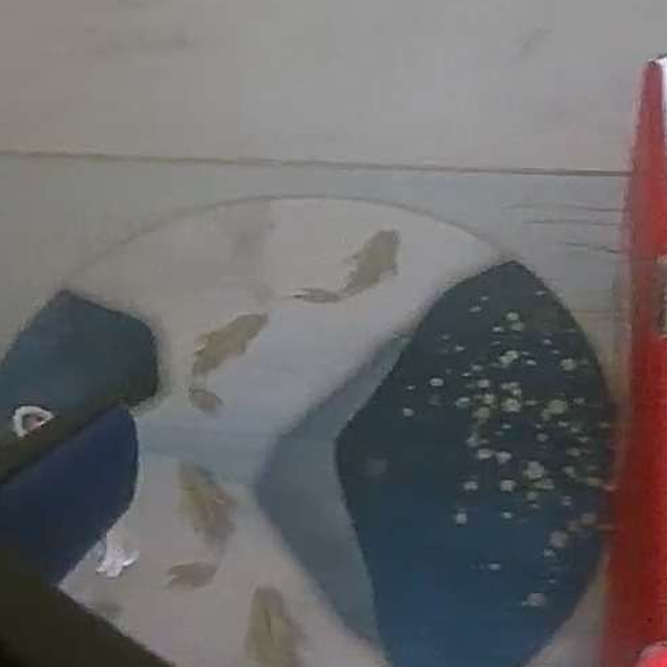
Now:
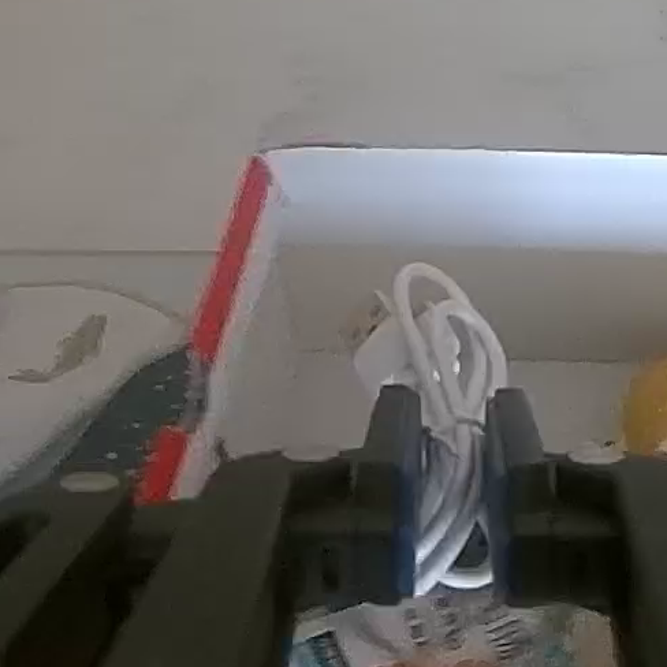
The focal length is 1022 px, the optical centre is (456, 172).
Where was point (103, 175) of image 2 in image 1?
[354, 84]
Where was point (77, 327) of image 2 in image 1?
[365, 243]
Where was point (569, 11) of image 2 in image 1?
out of view
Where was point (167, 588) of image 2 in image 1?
on the gripper
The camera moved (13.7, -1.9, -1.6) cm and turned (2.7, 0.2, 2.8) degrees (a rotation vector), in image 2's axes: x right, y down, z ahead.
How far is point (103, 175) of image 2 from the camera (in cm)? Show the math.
In image 1: (354, 84)
Lens distortion: too large to triangulate
Depth ~ 53.2 cm
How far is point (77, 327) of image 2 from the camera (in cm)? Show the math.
In image 1: (365, 243)
Lens distortion: too large to triangulate
Depth ~ 45.1 cm
